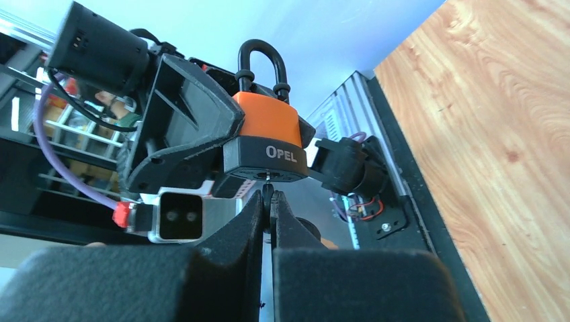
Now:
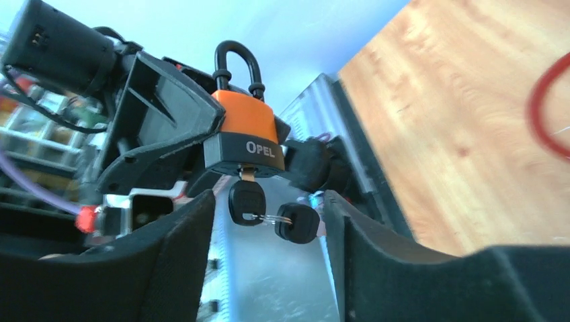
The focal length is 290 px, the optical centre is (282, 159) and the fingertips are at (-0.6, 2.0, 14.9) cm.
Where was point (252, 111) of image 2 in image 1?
[274, 114]
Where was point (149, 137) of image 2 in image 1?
[174, 139]
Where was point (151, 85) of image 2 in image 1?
[177, 86]
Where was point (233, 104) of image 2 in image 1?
[254, 106]
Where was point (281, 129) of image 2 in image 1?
[306, 131]
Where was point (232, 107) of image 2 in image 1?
[252, 110]
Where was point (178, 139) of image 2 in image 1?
[199, 142]
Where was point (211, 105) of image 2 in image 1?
[230, 108]
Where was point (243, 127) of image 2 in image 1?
[264, 131]
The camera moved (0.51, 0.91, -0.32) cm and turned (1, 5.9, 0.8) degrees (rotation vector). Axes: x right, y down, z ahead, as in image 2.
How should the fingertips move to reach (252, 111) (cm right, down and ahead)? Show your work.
Same point in image 1: (274, 114)
Lens distortion: small
Corrected for the turn = (274, 114) rotated by (-1, -5.9, -0.8) degrees = (243, 119)
Disparity in x = 243 - 252 = -9 px, too small to triangulate
Depth ≈ 15.7 cm
Right of the camera = (x - centre x) · depth / focal length = (252 - 282) · 15.7 / 290 = -1.6 cm
Down from the camera = (y - centre y) · depth / focal length = (111 - 159) · 15.7 / 290 = -2.6 cm
Offset = (right, down, depth) - fingertips = (-1.6, -2.6, 15.7) - (-0.6, 2.0, 14.9) = (-1.0, -4.6, 0.8) cm
Between the fingers? no
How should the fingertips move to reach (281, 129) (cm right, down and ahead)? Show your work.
Same point in image 1: (306, 131)
Lens distortion: small
Corrected for the turn = (306, 131) rotated by (-1, -5.9, -0.8) degrees = (276, 136)
Disparity in y = 136 - 129 = 7 px, too small to triangulate
Depth ≈ 17.5 cm
Right of the camera = (x - centre x) · depth / focal length = (281 - 282) · 17.5 / 290 = -0.1 cm
Down from the camera = (y - centre y) · depth / focal length = (129 - 159) · 17.5 / 290 = -1.8 cm
Offset = (right, down, depth) - fingertips = (-0.1, -1.8, 17.5) - (-0.6, 2.0, 14.9) = (0.5, -3.8, 2.6) cm
Between the fingers? no
